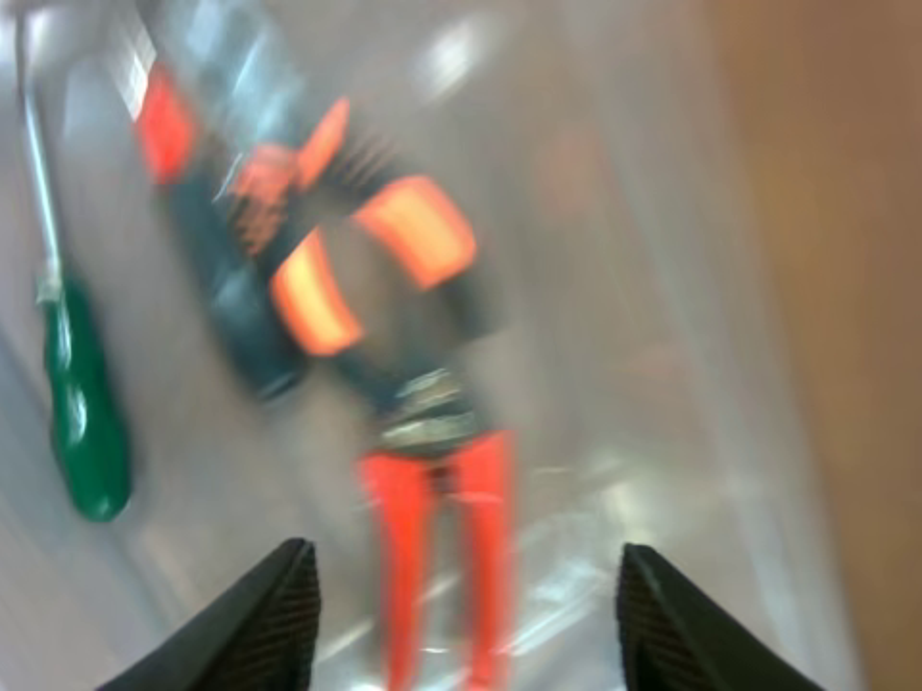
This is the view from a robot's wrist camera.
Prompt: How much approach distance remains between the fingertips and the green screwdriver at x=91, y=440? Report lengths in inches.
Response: Close to 3.2in.

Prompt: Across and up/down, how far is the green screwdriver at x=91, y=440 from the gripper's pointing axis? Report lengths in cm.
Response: It's 11.1cm left and 3.1cm down in the gripper's frame.

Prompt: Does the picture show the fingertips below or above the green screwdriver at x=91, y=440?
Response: In the picture, the fingertips are below the green screwdriver at x=91, y=440.

